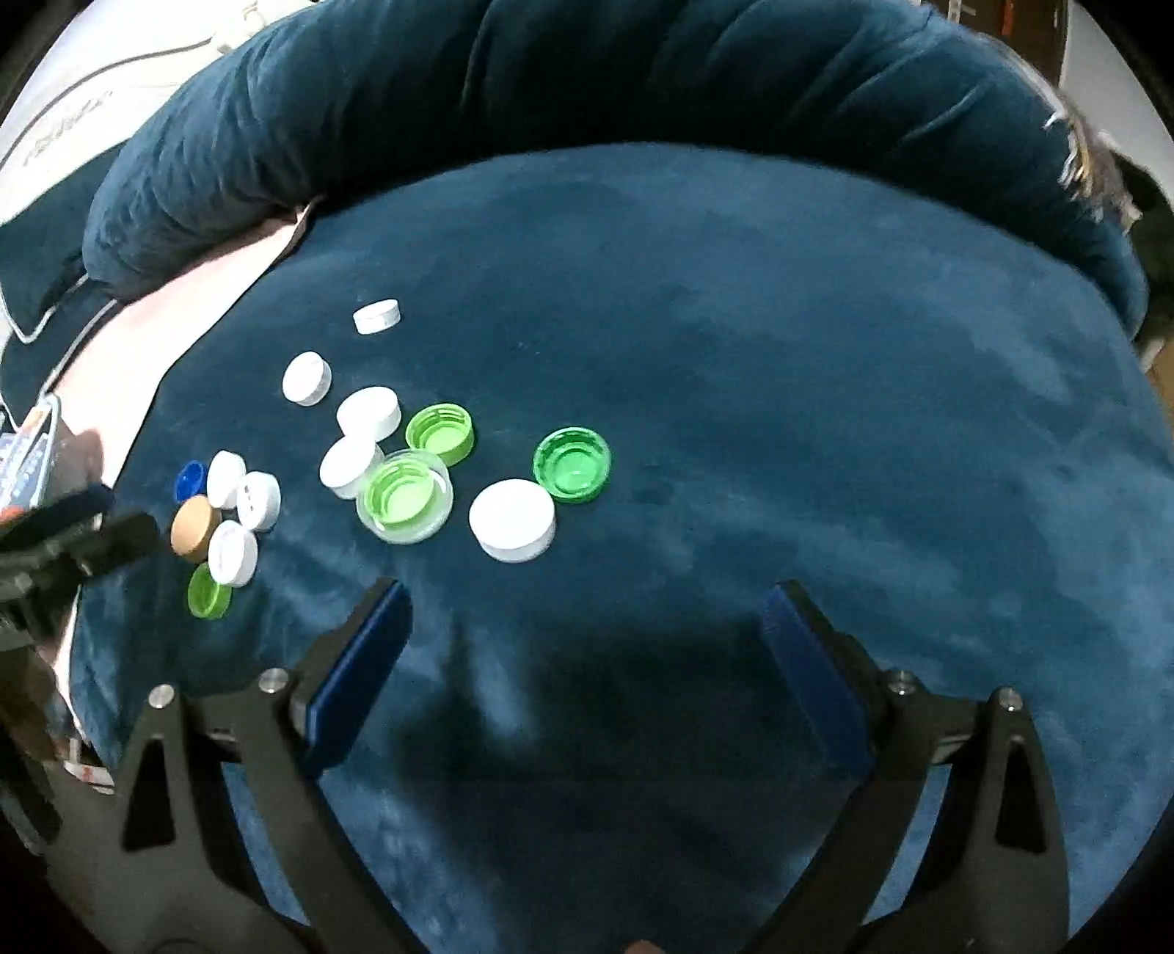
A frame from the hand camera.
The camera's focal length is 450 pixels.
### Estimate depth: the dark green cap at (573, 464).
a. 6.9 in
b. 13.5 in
a

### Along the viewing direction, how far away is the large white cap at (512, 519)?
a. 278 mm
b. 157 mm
b

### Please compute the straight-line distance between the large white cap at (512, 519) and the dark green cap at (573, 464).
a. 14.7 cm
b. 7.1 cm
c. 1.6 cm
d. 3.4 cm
d

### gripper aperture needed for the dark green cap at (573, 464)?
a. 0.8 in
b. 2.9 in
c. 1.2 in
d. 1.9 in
c

